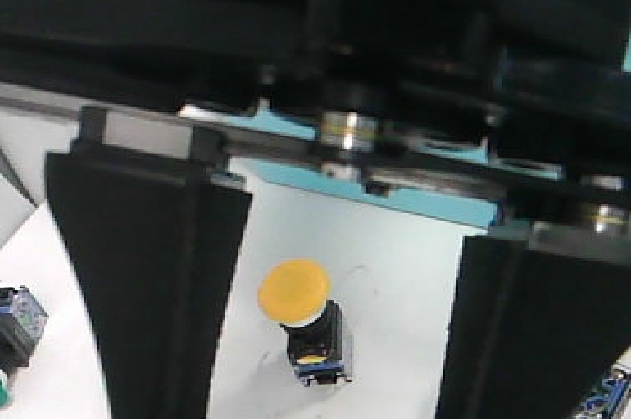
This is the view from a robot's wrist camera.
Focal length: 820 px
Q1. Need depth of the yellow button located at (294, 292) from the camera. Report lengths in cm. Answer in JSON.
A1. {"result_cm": 40.9}

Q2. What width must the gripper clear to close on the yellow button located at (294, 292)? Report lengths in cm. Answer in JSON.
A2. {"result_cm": 3.5}

